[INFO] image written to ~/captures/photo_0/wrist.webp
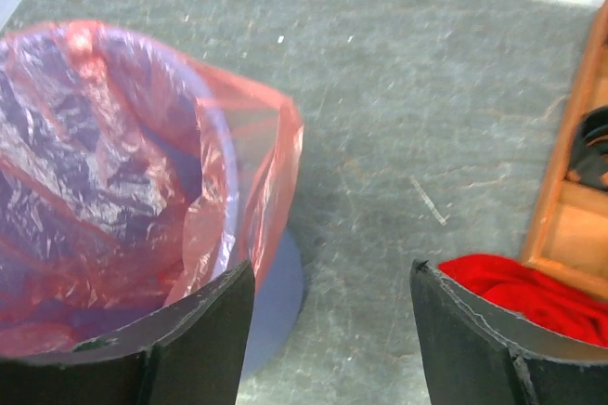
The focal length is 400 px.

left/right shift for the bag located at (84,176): Left by 17 cm
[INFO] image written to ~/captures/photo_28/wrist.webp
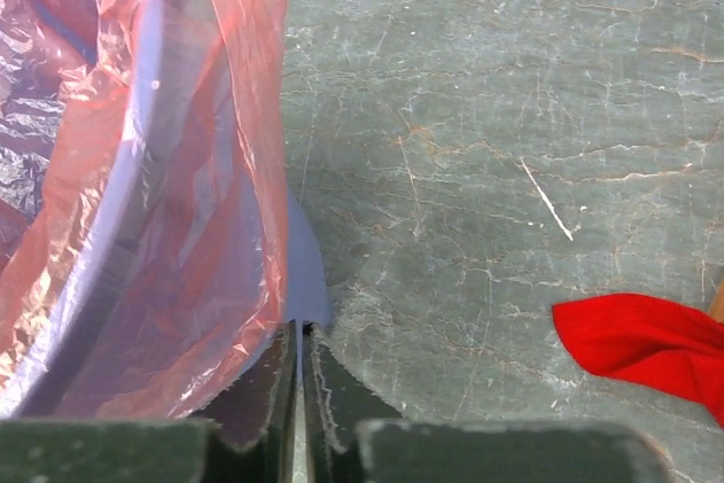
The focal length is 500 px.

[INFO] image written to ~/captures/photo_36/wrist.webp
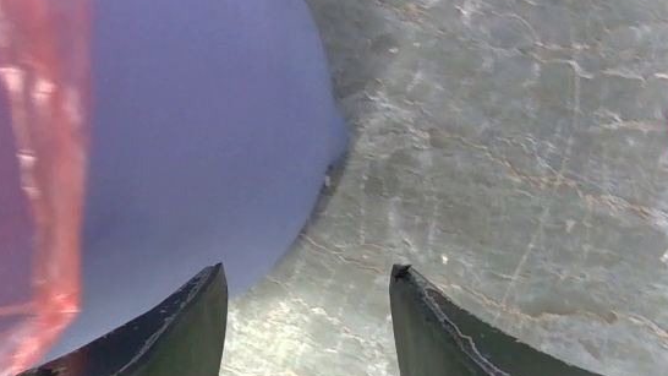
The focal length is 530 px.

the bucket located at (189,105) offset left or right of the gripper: Left by 3 cm
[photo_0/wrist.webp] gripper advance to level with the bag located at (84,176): 12 cm
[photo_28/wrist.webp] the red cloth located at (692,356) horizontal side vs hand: Right
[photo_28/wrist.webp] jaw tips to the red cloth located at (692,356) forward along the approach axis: 5 cm
